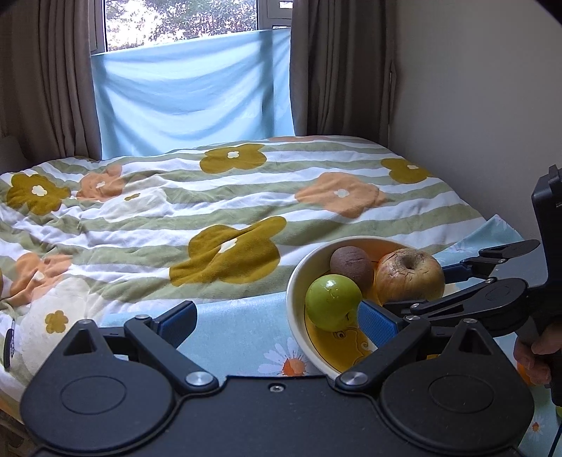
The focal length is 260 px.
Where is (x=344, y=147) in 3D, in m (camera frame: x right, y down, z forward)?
(0.306, -0.434, 1.103)

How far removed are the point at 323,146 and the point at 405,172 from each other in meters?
0.378

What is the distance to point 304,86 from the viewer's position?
1193 mm

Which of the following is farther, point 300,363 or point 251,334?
point 251,334

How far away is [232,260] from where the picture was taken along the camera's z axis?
0.567 metres

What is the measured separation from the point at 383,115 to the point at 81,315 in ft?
5.180

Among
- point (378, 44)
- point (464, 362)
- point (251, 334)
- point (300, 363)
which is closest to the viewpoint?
point (464, 362)

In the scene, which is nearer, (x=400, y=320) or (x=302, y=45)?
(x=400, y=320)

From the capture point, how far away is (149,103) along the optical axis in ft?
3.789

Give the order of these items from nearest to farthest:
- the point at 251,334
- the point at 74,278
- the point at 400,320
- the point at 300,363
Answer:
the point at 400,320, the point at 300,363, the point at 251,334, the point at 74,278

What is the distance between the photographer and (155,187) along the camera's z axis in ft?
2.763

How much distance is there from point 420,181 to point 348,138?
1.774 ft

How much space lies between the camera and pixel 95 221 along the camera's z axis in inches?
28.26

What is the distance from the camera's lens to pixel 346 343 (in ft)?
0.780

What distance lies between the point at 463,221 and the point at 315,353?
709mm

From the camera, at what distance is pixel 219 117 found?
131.4 centimetres

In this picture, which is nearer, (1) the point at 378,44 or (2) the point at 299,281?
(2) the point at 299,281

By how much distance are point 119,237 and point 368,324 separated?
74.7 cm

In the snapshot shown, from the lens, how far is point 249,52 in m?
1.124

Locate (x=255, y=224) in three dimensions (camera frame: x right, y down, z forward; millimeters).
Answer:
(-56, -52, 682)

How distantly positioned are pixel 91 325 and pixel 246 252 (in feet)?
1.651

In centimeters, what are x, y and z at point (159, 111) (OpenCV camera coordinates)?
(-63.7, -72.3, 119.6)

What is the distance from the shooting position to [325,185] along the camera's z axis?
2.749ft
